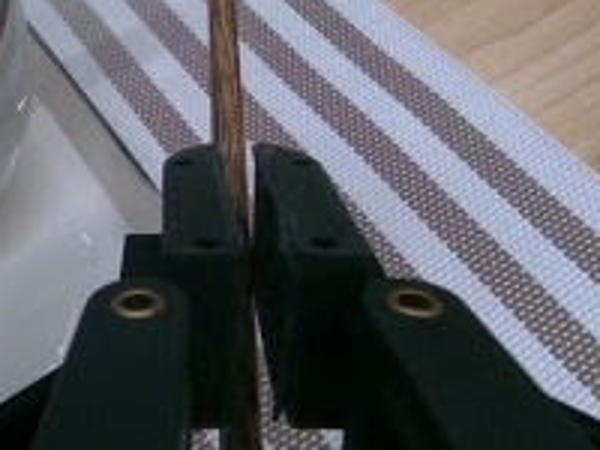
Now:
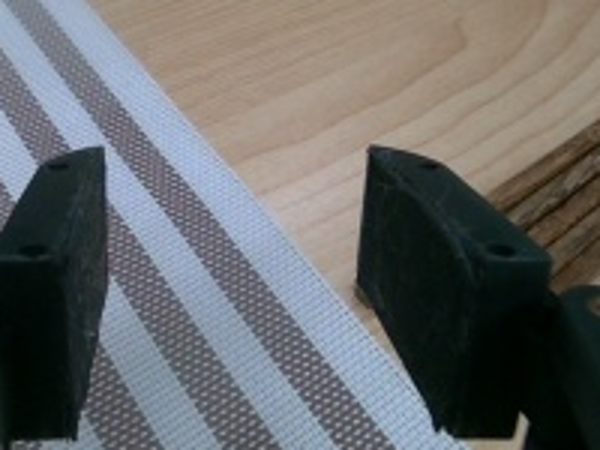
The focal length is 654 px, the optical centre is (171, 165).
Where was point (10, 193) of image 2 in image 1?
[258, 102]
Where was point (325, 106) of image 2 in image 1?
out of view
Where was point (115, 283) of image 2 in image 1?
[372, 170]
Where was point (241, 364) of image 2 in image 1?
[504, 231]
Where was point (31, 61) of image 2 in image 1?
out of view
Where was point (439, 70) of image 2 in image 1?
out of view
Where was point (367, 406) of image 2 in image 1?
out of view
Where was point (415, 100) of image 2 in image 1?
out of view
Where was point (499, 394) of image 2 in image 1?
on the gripper
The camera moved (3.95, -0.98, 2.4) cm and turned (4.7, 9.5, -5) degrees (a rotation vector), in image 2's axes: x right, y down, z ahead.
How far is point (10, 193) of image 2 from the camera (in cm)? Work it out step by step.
In image 1: (258, 102)
Lens distortion: small
Corrected for the turn = (258, 102) rotated by (-4.7, -9.5, 5) degrees = (152, 159)
Shift in x = 152 - 10 = 142 px
Pixels from centre = 152 - 171 = -19 px
Depth = (focal length * move right - pixels from centre * move ahead) / shift = (654 * 3.95 - (-19) * 2.4) / 142 = (2583.3 - (-45.6)) / 142 = 2628.9 / 142 = 18.5 cm
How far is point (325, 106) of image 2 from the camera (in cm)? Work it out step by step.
In image 1: out of view, so can't triangulate
Depth by eye: about 21.6 cm
